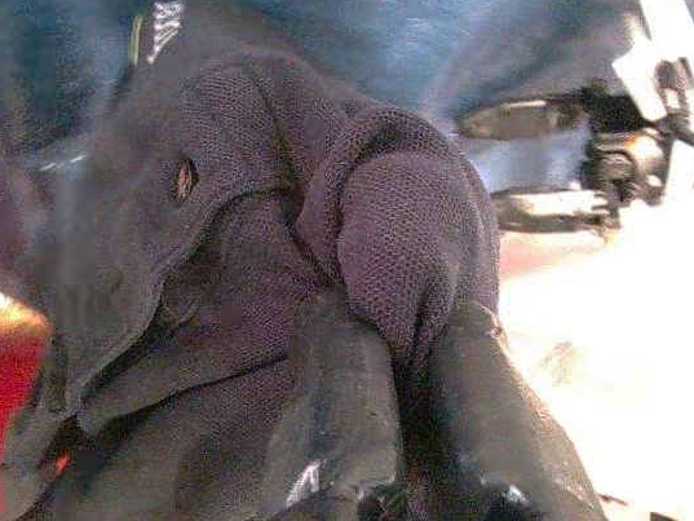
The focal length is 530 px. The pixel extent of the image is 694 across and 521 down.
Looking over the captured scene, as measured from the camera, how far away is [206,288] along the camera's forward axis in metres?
0.113

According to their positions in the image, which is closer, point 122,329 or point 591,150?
point 122,329

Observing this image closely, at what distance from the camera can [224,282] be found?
0.111 m

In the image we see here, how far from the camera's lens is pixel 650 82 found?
0.749 feet

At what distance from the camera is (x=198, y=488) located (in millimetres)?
108

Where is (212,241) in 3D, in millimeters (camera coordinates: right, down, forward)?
(-28, -4, 111)

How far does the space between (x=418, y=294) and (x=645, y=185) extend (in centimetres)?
23.0

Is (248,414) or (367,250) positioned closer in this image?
(367,250)

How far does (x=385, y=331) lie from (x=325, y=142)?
5.0cm

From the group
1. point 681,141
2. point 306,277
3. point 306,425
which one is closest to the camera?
point 306,425

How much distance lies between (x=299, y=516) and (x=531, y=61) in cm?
30.7

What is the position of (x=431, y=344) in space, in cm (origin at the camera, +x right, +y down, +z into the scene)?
(1.1, 1.1, 7.1)

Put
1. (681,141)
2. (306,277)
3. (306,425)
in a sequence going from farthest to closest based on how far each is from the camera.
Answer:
(681,141)
(306,277)
(306,425)

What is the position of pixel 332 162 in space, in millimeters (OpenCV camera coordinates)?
(-2, -16, 86)

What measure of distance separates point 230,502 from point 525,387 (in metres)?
0.068

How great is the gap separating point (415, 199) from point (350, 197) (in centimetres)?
1.1

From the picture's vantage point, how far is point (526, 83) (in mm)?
315

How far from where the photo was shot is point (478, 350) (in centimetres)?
6.6

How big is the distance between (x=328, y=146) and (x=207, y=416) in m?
0.062

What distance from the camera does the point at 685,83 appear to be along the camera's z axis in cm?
22.4

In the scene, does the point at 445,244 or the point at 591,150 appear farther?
the point at 591,150

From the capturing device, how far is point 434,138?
8.8 cm

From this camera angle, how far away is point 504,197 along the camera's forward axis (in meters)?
0.292
